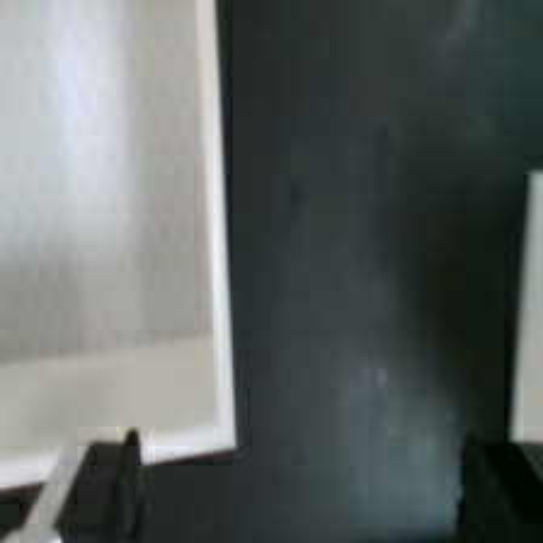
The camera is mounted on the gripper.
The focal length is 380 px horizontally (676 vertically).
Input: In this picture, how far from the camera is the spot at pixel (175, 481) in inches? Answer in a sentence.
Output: The spot at pixel (175, 481) sits 6.8 inches from the camera.
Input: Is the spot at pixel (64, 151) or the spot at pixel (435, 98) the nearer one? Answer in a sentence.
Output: Between the spot at pixel (435, 98) and the spot at pixel (64, 151), the nearer to the camera turns out to be the spot at pixel (64, 151).
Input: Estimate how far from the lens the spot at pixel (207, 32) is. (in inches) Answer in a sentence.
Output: The spot at pixel (207, 32) sits 5.8 inches from the camera.
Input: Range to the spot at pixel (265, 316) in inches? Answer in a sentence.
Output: The distance from the camera to the spot at pixel (265, 316) is 6.6 inches.
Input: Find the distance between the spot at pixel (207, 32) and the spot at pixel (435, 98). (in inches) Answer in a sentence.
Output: Taking depth into account, the spot at pixel (207, 32) and the spot at pixel (435, 98) are 3.8 inches apart.
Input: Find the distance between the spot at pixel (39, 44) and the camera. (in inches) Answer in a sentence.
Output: In this image, the depth of the spot at pixel (39, 44) is roughly 5.4 inches.
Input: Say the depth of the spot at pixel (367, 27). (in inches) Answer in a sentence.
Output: The distance between the lens and the spot at pixel (367, 27) is 6.2 inches.
